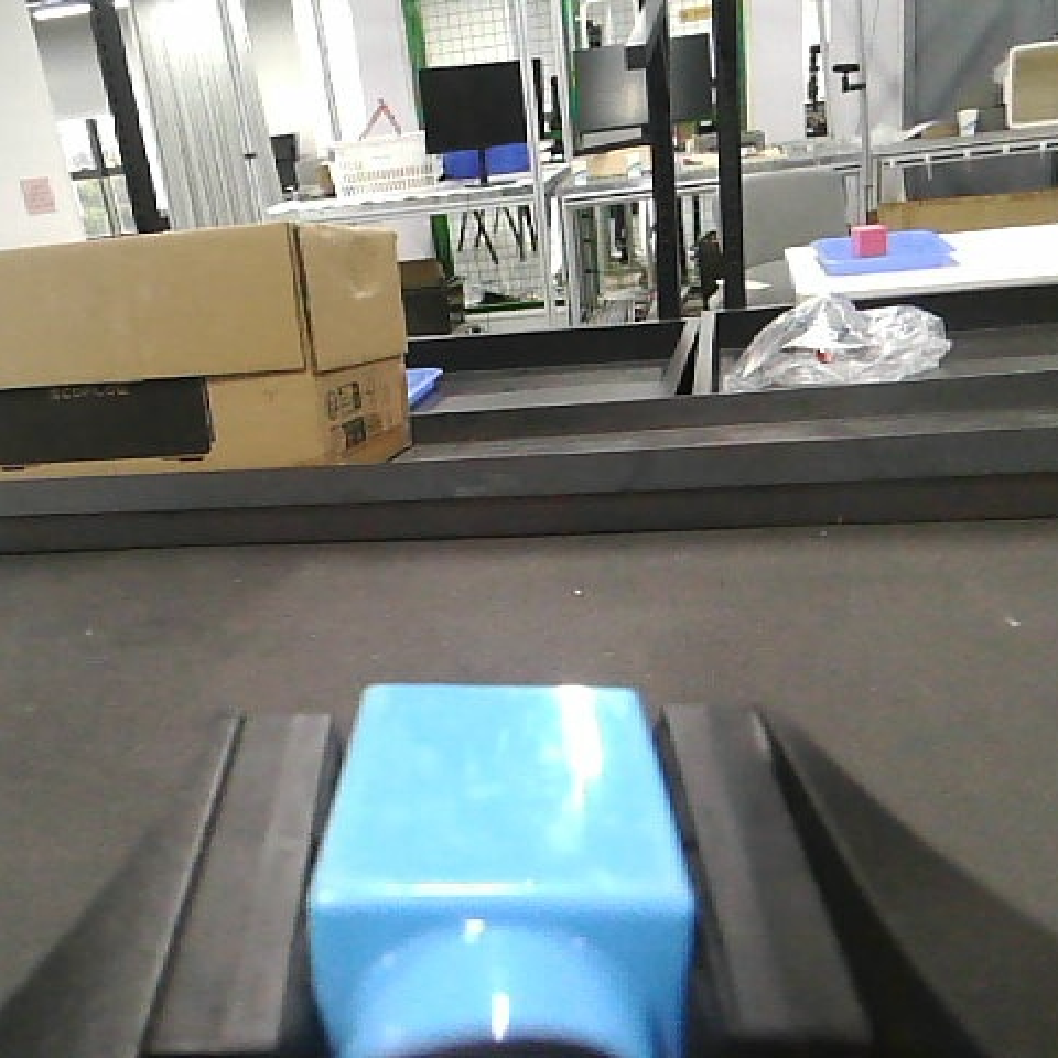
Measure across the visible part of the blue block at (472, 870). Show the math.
Real size: about 3.0 cm
Edges: (314, 870), (693, 870)
Size in the image = 693 - 314 = 379 px
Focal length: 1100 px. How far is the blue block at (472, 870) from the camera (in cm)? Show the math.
Distance = focal length * real size / size in the image = 1100 * 3.0 / 379 = 8.7 cm
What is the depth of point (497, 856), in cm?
8.7
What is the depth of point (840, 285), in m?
1.911
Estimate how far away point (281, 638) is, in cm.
84.2
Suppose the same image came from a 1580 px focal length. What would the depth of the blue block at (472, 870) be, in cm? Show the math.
Distance = focal length * real size / size in the image = 1580 * 3.0 / 379 = 12.5 cm
